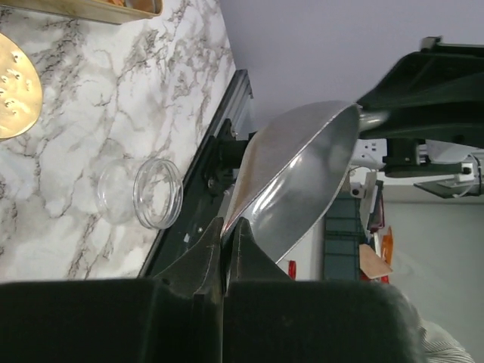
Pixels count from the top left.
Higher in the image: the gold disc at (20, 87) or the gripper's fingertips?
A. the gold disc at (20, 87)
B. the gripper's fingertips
A.

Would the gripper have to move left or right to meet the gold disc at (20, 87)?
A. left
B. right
A.

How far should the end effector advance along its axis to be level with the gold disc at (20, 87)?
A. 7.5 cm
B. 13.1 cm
B.

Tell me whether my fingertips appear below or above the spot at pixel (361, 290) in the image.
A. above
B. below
A.

